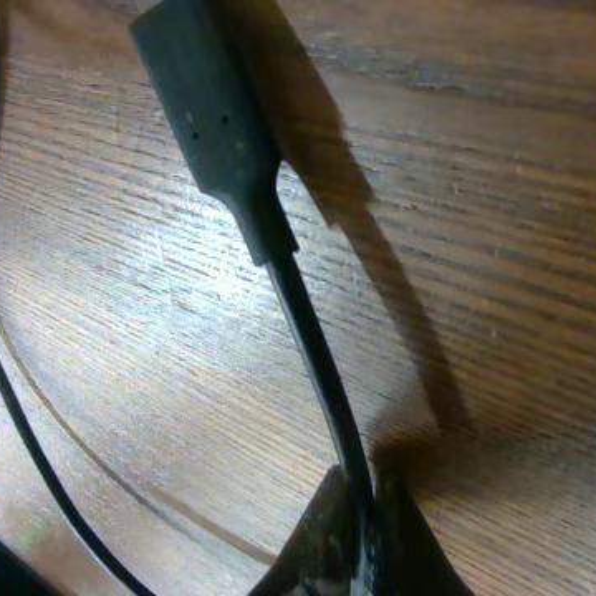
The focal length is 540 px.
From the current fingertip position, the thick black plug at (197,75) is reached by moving 0.021 m left, 0.068 m up and 0.001 m back.
